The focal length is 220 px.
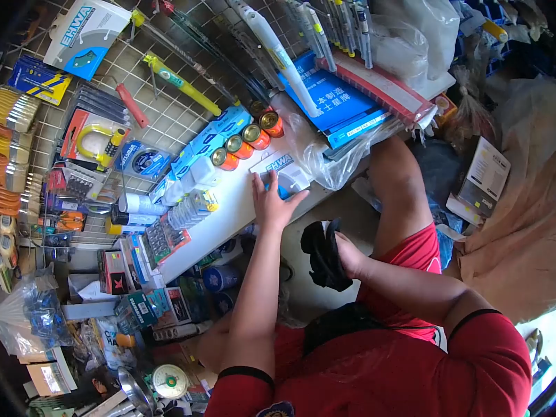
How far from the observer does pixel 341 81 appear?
469 mm

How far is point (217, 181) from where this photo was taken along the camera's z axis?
0.621m

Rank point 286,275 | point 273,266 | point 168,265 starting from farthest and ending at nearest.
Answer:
point 286,275 > point 168,265 > point 273,266

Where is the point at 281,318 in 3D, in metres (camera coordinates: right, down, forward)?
(0.011, 0.459, 0.812)

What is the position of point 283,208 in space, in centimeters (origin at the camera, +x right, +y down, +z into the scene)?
(1.2, -0.1, 50.2)

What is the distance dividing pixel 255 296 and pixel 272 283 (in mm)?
50

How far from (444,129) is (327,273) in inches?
21.59

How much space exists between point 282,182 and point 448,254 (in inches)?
20.41

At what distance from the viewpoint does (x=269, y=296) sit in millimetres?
418

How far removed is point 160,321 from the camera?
2.190ft

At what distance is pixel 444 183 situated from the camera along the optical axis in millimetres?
473

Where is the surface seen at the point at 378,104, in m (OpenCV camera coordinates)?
(0.235, -0.248, 0.424)

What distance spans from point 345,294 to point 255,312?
51.8 cm

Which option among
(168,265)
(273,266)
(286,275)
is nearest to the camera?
(273,266)

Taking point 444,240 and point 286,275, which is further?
point 286,275

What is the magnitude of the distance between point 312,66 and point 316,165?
11.96 inches

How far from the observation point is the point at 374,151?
0.585 m

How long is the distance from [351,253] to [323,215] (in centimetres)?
47.2

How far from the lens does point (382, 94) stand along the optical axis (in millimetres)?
404

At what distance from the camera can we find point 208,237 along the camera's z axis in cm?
69.3

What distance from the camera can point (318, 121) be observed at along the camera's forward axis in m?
0.471
